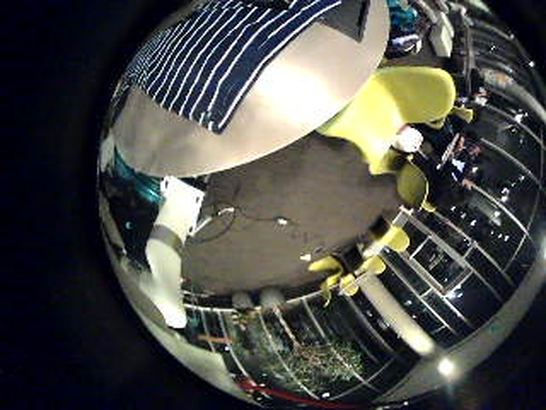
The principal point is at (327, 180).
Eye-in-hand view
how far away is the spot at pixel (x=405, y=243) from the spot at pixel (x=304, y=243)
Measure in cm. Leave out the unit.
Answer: 199.8
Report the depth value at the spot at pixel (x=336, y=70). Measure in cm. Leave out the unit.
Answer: 23.2
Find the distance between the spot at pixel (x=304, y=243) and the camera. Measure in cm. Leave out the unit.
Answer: 172.6
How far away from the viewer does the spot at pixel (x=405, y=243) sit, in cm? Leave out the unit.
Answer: 219.0
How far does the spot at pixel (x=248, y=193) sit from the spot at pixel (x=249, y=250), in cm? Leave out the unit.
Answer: 84.8
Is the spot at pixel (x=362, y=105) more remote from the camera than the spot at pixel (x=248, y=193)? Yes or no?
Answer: No
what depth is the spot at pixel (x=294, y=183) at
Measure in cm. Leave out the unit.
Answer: 118.8
